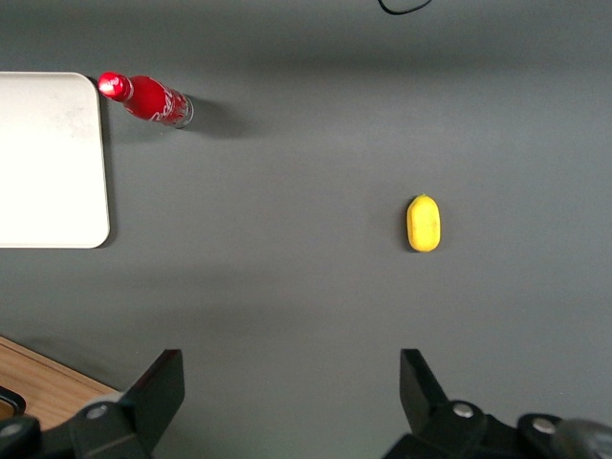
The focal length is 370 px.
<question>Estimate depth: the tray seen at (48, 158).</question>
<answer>Looks like 56.9 cm.</answer>
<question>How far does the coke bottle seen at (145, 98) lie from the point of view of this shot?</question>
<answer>That's 42.5 cm.</answer>
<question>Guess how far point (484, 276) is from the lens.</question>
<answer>It's 61.1 cm away.</answer>
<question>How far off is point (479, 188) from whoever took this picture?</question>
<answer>Estimated at 58.7 cm.</answer>
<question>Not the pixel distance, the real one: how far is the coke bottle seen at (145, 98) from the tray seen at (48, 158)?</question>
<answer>26.4 cm or so.</answer>
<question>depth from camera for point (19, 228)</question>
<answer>Its depth is about 58.5 cm.</answer>
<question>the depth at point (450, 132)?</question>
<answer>Roughly 57.3 cm from the viewpoint.</answer>
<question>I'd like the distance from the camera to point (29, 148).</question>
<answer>Close to 56.6 cm.</answer>
